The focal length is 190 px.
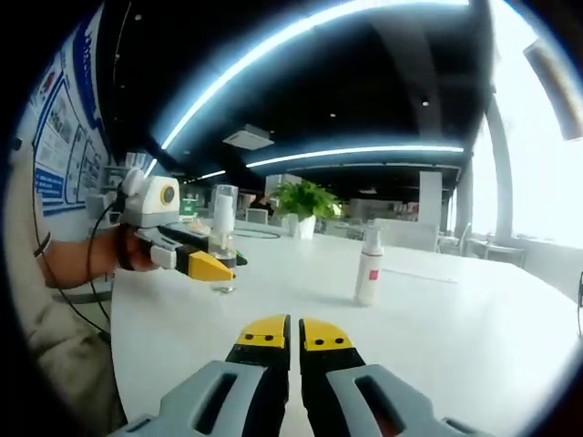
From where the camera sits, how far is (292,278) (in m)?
0.390

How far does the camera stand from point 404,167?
163.29 inches

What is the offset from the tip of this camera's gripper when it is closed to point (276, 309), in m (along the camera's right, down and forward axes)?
(-0.042, 0.061, 0.116)

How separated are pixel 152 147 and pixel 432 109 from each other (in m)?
6.256

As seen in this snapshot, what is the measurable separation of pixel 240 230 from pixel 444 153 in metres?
4.209

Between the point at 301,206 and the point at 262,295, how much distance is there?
0.698 m

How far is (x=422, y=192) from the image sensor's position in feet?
13.542

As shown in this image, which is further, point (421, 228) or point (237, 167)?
point (237, 167)

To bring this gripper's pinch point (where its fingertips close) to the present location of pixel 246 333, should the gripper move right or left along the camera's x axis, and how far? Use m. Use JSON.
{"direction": "left", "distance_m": 0.036}

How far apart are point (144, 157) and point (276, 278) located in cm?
564.4

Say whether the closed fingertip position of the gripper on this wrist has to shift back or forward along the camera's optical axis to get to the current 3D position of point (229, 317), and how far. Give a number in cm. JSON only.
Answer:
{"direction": "forward", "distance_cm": 7.8}

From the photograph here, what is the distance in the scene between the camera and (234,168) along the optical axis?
520.4 cm

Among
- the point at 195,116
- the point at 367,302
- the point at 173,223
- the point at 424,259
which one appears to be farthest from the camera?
the point at 195,116

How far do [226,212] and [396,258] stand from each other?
682mm

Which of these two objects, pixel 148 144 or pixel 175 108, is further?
pixel 148 144

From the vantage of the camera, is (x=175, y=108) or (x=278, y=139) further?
(x=278, y=139)

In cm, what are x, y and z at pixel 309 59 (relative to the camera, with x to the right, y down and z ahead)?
(11.4, -190.8, 162.2)

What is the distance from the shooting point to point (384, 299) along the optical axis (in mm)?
293

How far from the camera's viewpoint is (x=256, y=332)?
8.0 cm

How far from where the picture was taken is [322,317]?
233 mm

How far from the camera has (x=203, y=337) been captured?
155 mm

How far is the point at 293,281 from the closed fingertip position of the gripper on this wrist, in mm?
248

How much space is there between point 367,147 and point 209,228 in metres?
3.557

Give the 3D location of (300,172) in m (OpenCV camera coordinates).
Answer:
(0.024, -1.481, 5.358)

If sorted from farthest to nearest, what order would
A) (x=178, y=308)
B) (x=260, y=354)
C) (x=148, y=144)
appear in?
(x=148, y=144)
(x=178, y=308)
(x=260, y=354)

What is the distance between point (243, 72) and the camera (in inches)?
73.82

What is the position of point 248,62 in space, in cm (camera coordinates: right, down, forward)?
(-56.9, -180.8, 152.5)
